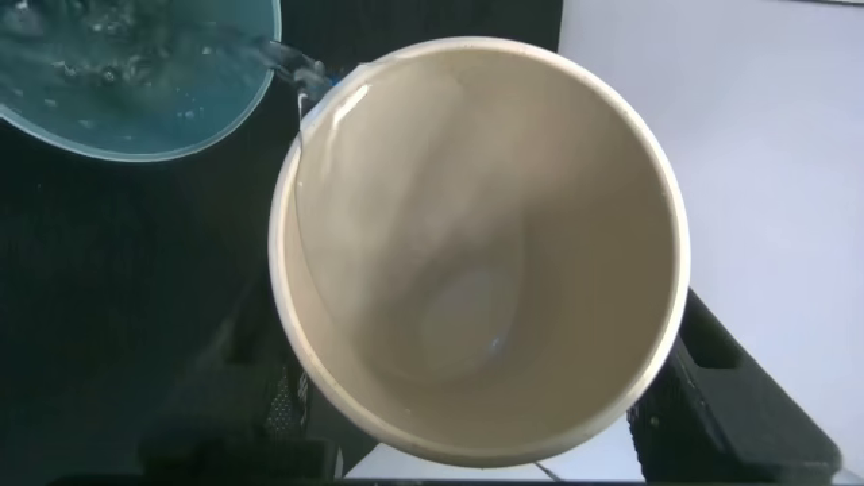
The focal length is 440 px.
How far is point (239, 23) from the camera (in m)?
0.130
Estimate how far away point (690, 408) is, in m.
0.071
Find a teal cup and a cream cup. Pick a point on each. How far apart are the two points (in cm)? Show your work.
Teal cup: pixel (122, 68), depth ≈ 16.7 cm
Cream cup: pixel (481, 243), depth ≈ 12.0 cm
Offset in the image plane ≈ 14.9 cm
Depth offset = 16.7 - 12.0 = 4.7 cm
Distance = √(offset in the image plane² + depth offset²) = √(14.9² + 4.7²) = 15.6 cm
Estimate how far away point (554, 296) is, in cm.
11.0
